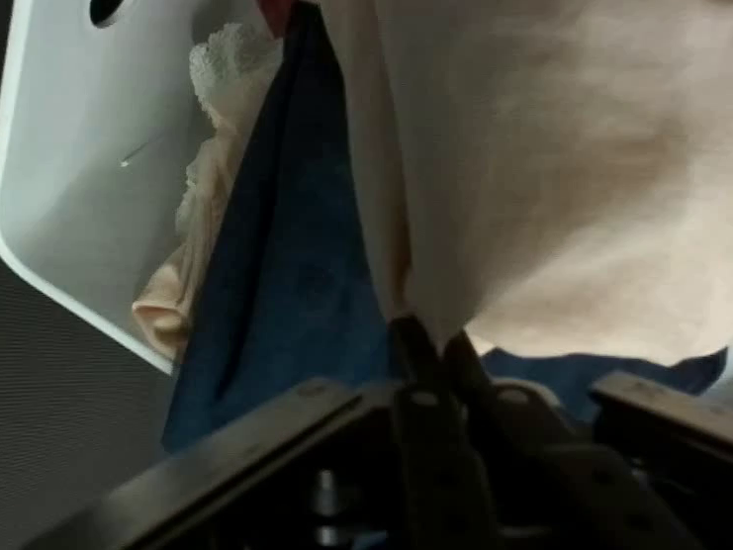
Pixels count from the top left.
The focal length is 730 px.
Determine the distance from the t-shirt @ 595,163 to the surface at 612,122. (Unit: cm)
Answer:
0.9
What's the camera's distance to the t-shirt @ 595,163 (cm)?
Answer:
15.3
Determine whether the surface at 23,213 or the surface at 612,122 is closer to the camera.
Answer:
surface at 612,122
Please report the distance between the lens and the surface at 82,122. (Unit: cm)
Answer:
29.9
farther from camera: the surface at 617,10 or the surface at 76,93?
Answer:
surface at 76,93
